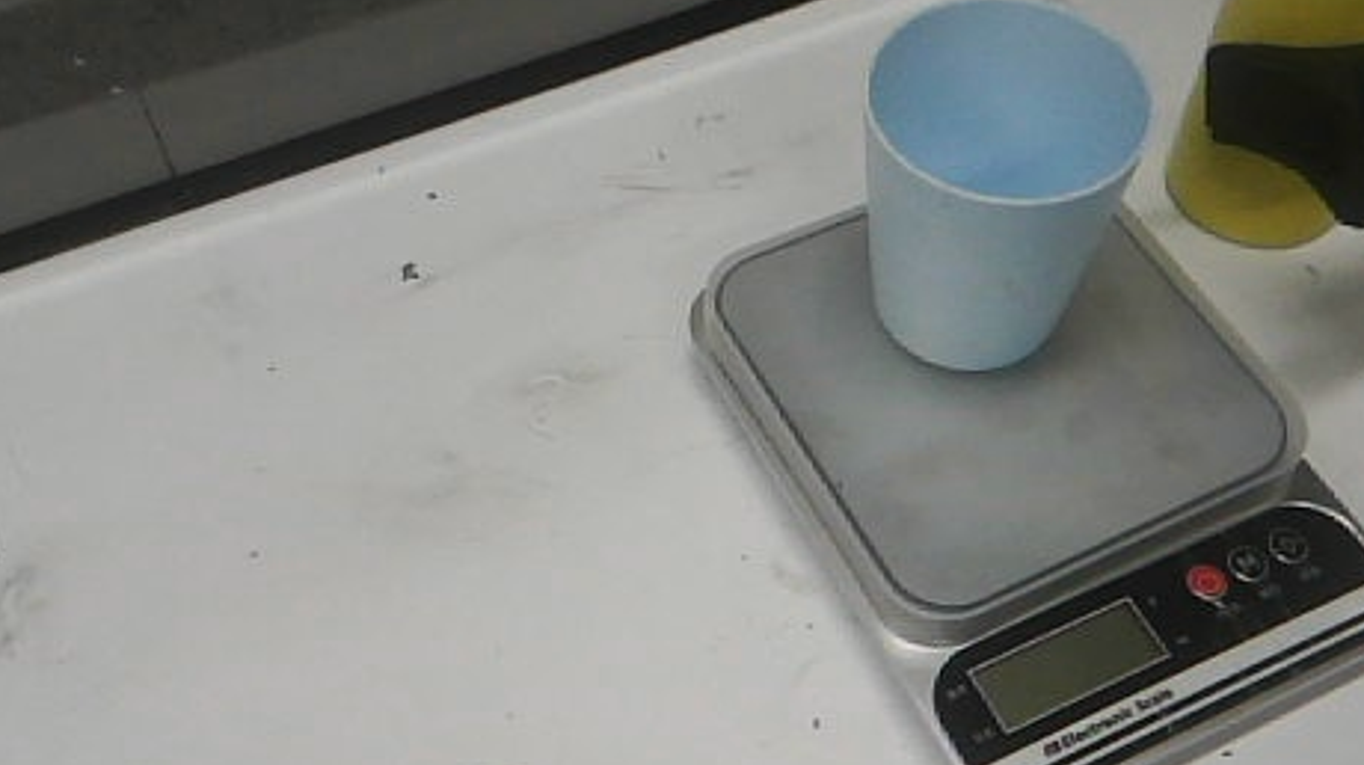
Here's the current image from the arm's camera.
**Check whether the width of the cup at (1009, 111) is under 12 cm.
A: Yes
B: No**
A

